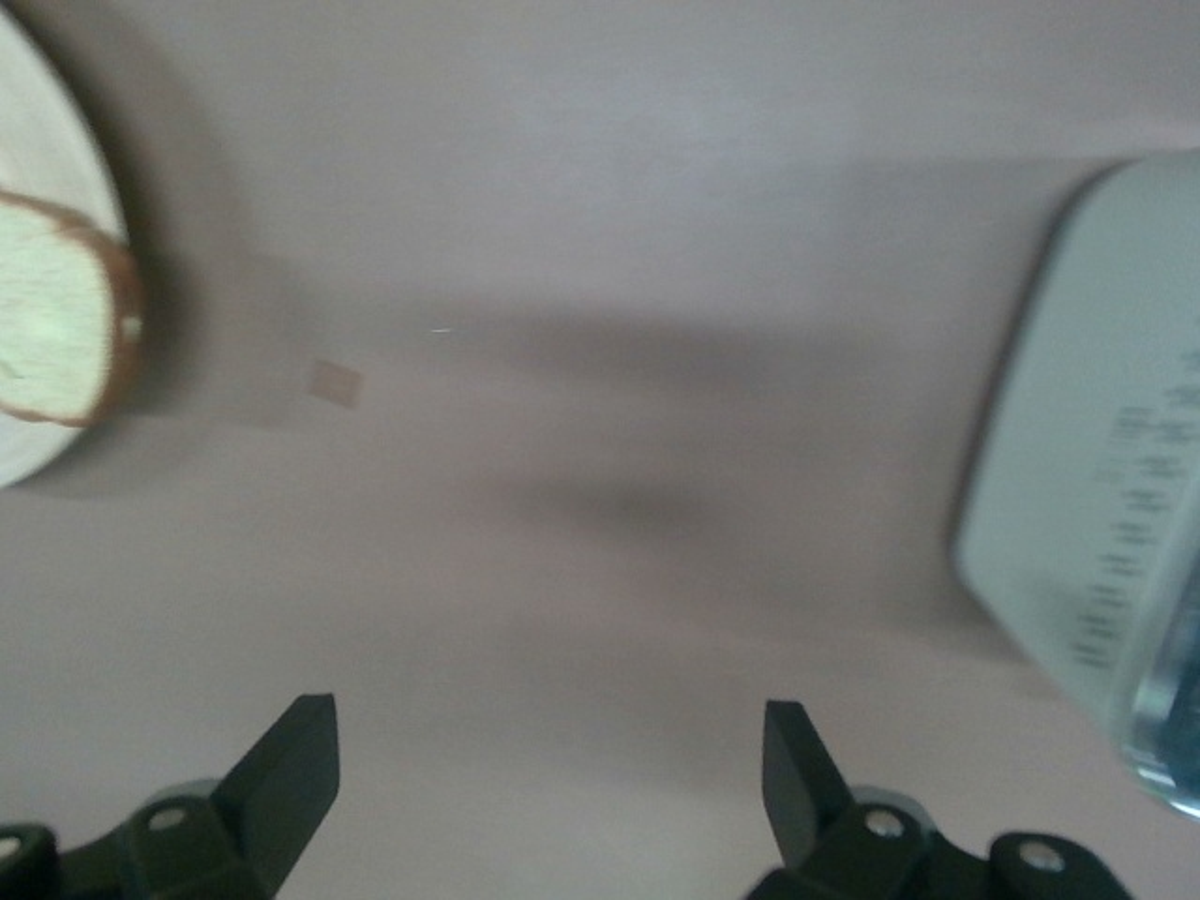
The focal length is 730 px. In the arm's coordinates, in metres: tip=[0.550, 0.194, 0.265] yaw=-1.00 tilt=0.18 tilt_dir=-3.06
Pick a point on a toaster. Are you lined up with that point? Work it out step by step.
Toaster: pixel (1099, 565)
Spot straight below the gripper: (620, 430)
Gap right in the image ≈ 0.196 m
Gap up in the image ≈ -0.020 m
Image right, in the arm's axes = (cos(yaw), sin(yaw)) = (cos(-1.00), sin(-1.00)) = (0.540, -0.841)
Image up, in the arm's axes = (-sin(yaw), cos(yaw)) = (0.841, 0.540)
Move = gap right × image right + gap up × image up = 0.196 × (0.540, -0.841) + (-0.020) × (0.841, 0.540) = (0.089, -0.176) m
Target = tip + move = (0.550, 0.194) + (0.089, -0.176) = (0.639, 0.018) m
Distance to move = √(0.089² + (-0.176)²) = 0.197 m
Lined up (within 0.02 m)? 0.197 ≥ 0.02, so no
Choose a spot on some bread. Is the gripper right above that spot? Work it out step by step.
Bread: pixel (57, 310)
Spot straight below the gripper: (620, 430)
Gap right in the image ≈ -0.319 m
Gap up in the image ≈ 0.074 m
Image right, in the arm's axes = (cos(yaw), sin(yaw)) = (cos(-1.00), sin(-1.00)) = (0.540, -0.841)
Image up, in the arm's axes = (-sin(yaw), cos(yaw)) = (0.841, 0.540)
Move = gap right × image right + gap up × image up = -0.319 × (0.540, -0.841) + 0.074 × (0.841, 0.540) = (-0.110, 0.308) m
Target = tip + move = (0.550, 0.194) + (-0.110, 0.308) = (0.440, 0.502) m
Distance to move = √((-0.110)² + 0.308²) = 0.327 m
Lined up (within 0.02 m)? 0.327 ≥ 0.02, so no
